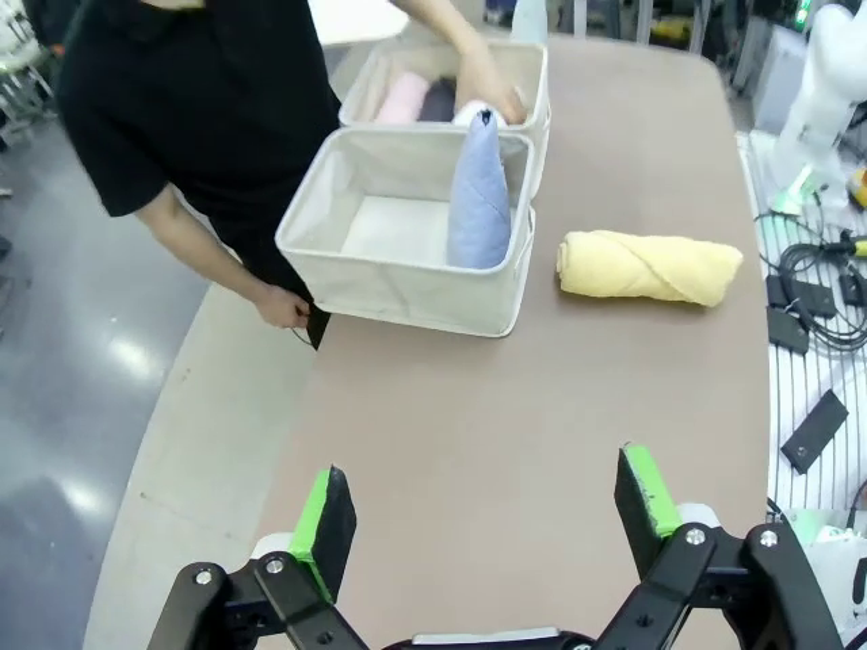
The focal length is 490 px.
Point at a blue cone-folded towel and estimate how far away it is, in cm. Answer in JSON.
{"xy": [480, 215], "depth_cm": 56.2}
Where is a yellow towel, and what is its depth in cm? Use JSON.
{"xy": [600, 264], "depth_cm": 56.4}
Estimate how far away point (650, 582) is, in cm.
7.5
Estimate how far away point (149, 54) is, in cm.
48.1
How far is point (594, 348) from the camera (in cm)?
58.7
